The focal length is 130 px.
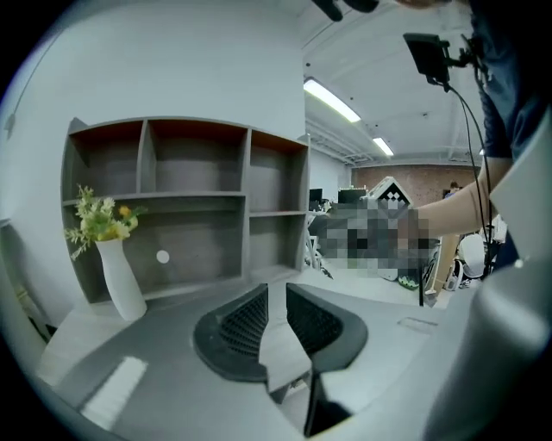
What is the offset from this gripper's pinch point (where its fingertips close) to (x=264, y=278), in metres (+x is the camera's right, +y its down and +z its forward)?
(-0.054, 0.185, 0.398)

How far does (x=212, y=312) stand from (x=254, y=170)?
526 millimetres

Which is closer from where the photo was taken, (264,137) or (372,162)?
(264,137)

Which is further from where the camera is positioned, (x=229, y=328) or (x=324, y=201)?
(x=324, y=201)

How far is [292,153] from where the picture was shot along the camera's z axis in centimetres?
56.2

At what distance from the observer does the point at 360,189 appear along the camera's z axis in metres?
2.070

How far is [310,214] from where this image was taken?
3.189 meters

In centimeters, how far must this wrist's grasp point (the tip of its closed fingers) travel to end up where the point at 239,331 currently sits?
5.6

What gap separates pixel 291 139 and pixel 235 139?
0.201 metres

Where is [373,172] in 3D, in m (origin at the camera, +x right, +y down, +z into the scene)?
(3.555, -1.762, 3.971)

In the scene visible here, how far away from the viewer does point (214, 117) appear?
0.399 m

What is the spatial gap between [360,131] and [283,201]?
123.74 inches

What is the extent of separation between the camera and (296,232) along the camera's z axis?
587mm

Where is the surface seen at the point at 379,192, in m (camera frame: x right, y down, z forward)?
(0.180, -0.049, 0.190)

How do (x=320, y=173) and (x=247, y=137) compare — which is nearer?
(x=247, y=137)

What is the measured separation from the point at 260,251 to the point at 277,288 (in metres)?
0.185

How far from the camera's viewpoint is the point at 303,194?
21.17 inches

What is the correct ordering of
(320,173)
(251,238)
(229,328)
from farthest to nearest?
(320,173) → (251,238) → (229,328)

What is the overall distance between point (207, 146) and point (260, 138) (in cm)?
19.5

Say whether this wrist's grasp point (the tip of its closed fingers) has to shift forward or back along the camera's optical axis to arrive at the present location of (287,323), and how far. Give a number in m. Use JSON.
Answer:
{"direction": "forward", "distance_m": 0.189}

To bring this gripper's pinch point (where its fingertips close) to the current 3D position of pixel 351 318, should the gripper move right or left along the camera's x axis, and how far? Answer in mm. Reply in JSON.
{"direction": "right", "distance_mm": 32}

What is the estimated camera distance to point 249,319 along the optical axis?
0.079 m

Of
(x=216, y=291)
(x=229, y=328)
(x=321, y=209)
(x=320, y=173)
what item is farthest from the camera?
(x=320, y=173)

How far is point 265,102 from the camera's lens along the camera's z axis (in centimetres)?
48.1

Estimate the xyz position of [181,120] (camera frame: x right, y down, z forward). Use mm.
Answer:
(-257, -277, 258)

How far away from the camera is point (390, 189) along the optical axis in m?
0.180

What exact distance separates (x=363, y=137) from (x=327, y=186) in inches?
72.38
